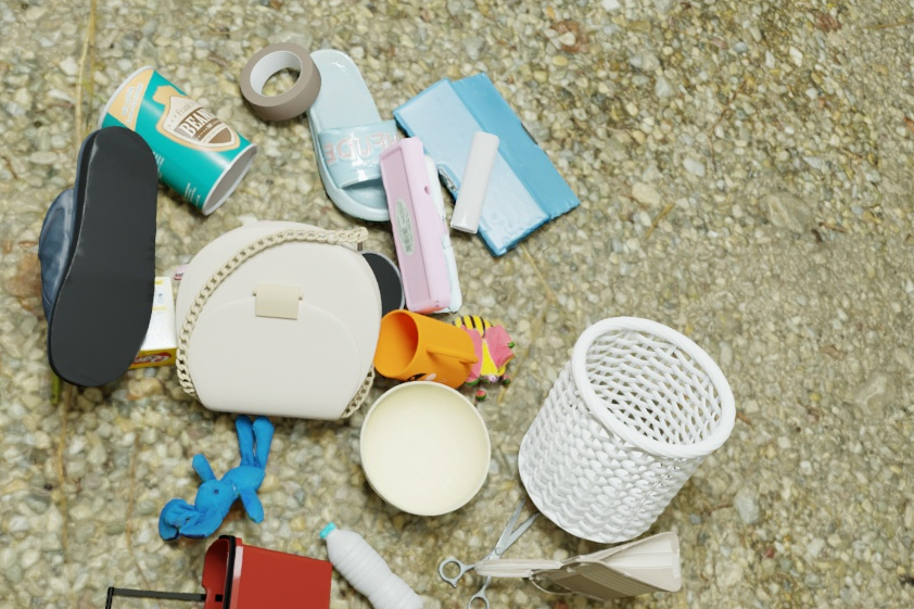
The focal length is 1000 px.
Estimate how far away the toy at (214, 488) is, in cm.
104.8
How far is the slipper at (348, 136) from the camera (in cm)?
122.4
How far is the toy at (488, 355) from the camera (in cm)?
121.2
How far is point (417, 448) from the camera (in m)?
1.090
